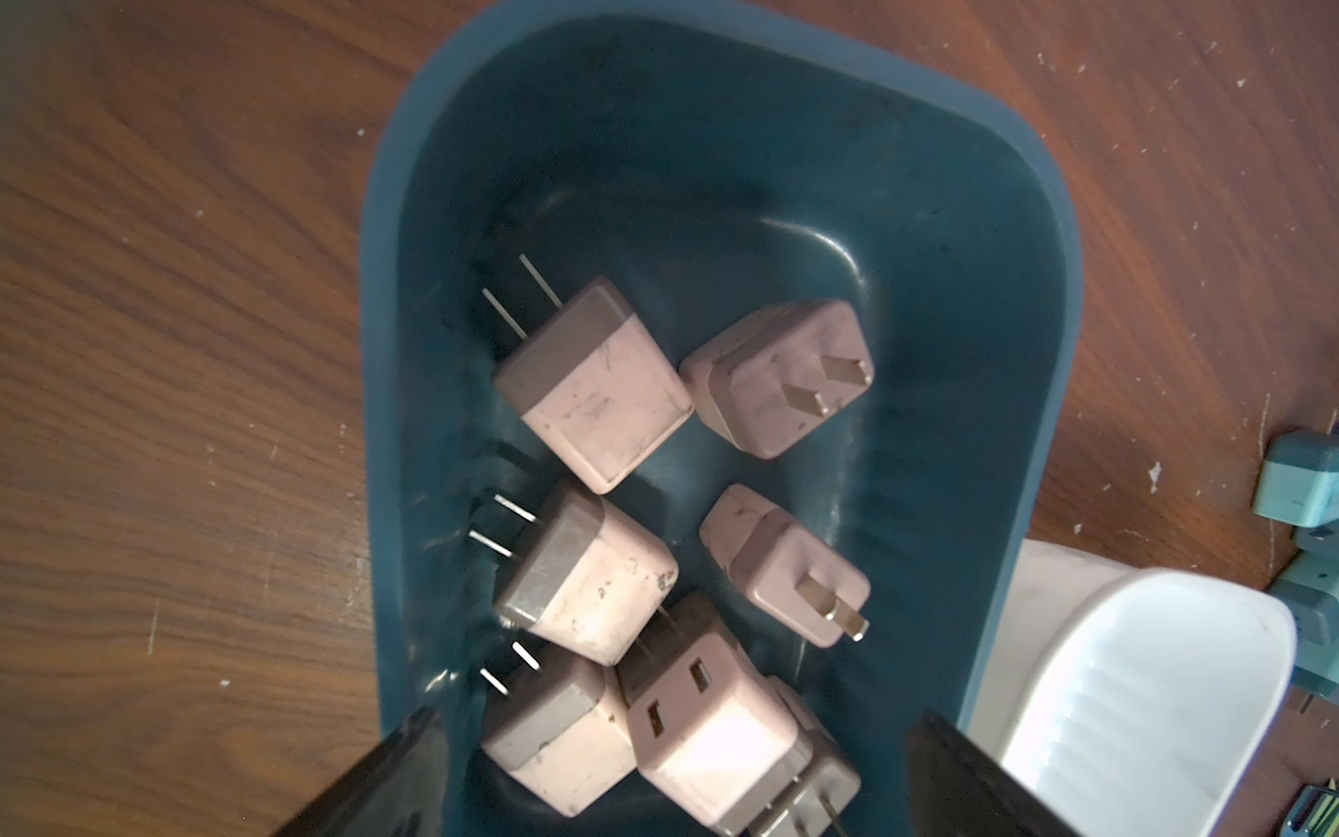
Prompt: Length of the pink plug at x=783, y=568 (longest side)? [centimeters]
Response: Around 5.9 cm, longest side.

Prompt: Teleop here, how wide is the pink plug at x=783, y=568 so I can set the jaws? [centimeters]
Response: I'd say 2.5 cm.

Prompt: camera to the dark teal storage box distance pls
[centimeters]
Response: Maybe 12.4 cm.

